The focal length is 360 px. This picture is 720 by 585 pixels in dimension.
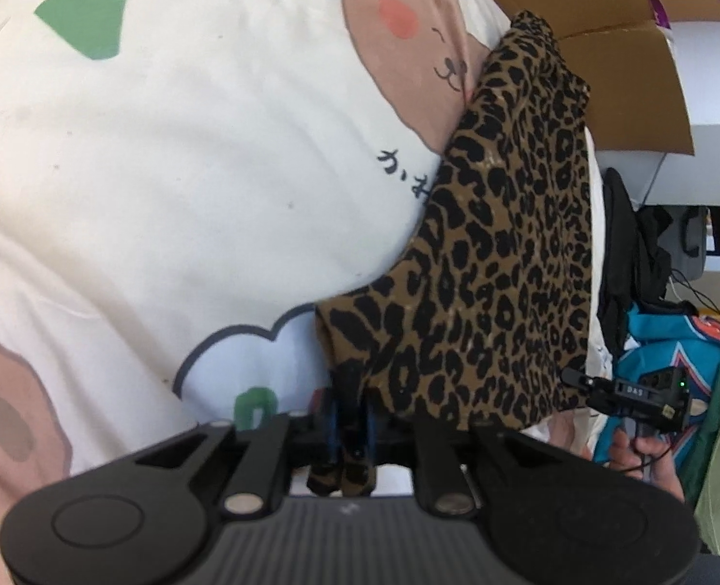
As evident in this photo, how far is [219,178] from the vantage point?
0.134 m

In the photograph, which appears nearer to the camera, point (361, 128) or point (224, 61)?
point (224, 61)

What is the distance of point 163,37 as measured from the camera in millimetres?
109

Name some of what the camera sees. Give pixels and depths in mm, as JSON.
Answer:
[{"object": "cream bedsheet", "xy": [184, 176], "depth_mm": 124}]

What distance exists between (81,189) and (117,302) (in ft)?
0.149

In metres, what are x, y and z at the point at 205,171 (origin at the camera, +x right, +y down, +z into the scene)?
(-0.062, -0.050, 0.130)

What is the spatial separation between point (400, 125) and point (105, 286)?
7.12 inches

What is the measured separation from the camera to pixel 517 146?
257mm

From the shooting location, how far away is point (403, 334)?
0.605 feet

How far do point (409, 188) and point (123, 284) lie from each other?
161 millimetres

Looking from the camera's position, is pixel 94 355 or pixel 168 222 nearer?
pixel 94 355

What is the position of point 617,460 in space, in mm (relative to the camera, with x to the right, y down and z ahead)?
(317, 198, 315)

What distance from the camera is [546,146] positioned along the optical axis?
307mm

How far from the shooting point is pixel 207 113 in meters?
0.128

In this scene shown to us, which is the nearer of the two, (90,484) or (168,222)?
(90,484)

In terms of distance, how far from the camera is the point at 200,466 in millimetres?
67

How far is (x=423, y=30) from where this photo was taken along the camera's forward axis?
212 mm

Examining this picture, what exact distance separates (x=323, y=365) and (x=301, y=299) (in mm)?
34
